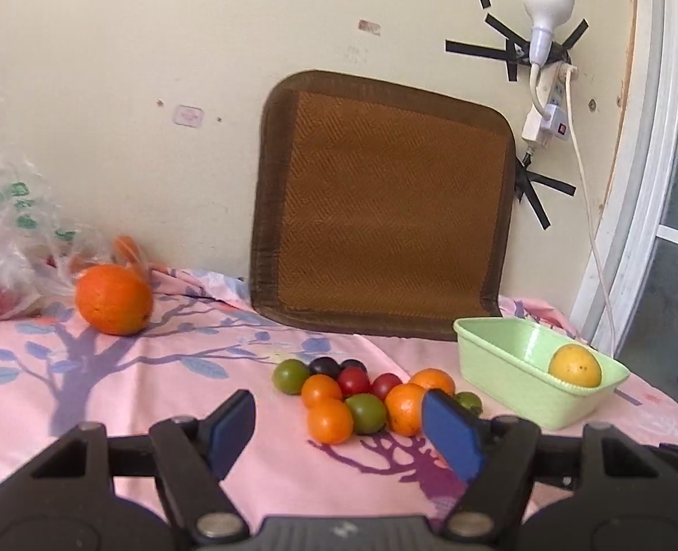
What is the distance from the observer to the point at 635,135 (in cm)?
65.4

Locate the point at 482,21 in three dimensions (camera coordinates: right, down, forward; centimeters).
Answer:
(21.7, -39.3, 54.0)

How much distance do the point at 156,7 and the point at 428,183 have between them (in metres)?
0.434

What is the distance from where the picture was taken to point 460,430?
0.108 metres

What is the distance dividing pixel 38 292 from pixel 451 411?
0.383 metres

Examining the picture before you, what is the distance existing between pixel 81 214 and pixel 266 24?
1.084 feet

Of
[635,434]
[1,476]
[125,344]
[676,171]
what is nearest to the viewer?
[1,476]

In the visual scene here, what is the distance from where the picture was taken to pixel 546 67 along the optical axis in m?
0.557

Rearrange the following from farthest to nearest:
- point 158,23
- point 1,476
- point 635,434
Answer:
point 158,23 → point 635,434 → point 1,476

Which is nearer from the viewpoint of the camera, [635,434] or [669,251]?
[635,434]

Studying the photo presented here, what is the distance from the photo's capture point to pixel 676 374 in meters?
0.549

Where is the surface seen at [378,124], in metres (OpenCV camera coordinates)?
(0.051, -0.197, 0.528)

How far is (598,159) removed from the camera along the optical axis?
0.691m

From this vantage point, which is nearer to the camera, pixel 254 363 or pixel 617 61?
pixel 254 363

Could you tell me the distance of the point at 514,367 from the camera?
357 millimetres

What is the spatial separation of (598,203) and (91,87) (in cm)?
87.0

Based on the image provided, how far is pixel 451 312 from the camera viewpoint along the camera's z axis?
2.026 ft

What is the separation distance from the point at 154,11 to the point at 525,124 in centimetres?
56.7

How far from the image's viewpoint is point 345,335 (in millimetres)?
487

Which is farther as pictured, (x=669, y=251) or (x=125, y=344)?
(x=669, y=251)

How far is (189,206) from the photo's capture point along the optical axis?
50.4 cm

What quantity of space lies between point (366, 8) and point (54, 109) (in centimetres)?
42.0

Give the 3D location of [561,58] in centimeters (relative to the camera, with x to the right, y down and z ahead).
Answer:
(34.8, -34.9, 54.2)
